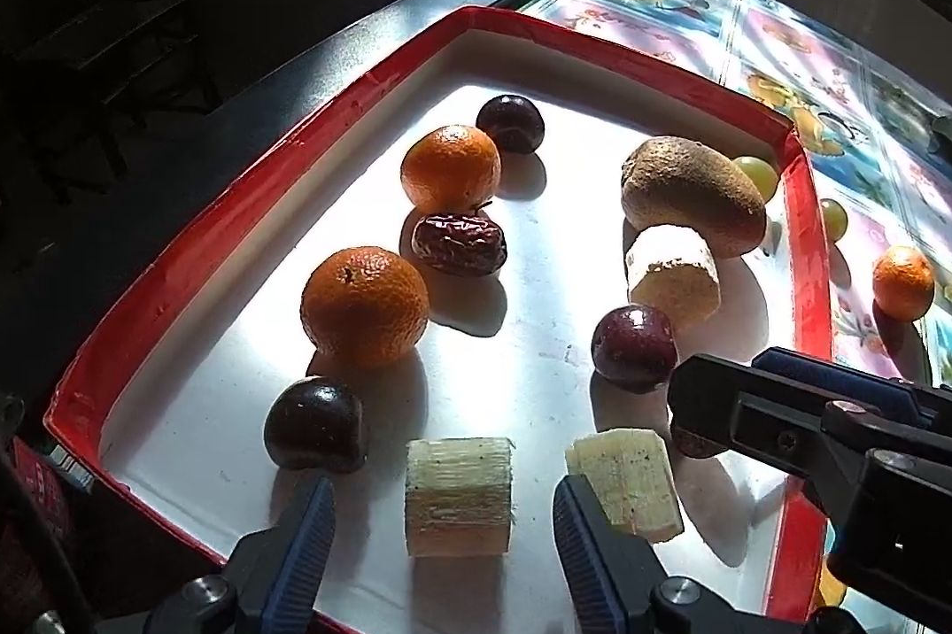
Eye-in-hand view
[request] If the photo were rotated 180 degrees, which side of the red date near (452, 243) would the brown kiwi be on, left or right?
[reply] left
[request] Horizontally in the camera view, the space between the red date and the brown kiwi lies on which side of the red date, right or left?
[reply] right
